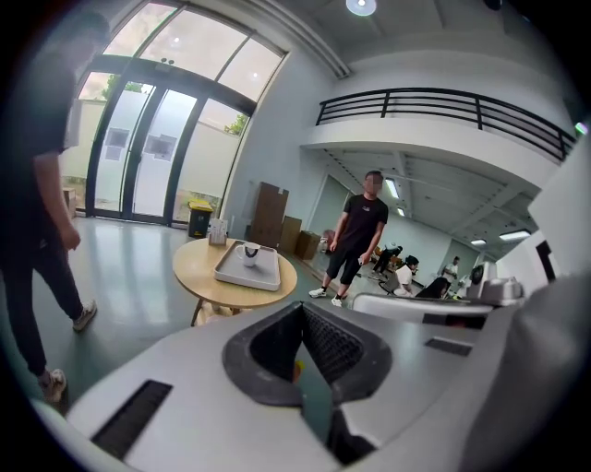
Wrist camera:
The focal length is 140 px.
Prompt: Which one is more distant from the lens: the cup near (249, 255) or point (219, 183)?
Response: Point (219, 183).

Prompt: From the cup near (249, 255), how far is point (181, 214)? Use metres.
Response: 2.52 metres.

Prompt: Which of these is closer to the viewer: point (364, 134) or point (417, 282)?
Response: Point (364, 134).

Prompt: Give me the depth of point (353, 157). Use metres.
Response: 2.97 metres.

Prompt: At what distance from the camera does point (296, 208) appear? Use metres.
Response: 3.49 metres.

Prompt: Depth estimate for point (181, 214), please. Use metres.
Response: 2.13 metres.

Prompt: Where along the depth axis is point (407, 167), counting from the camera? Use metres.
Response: 2.22 metres.

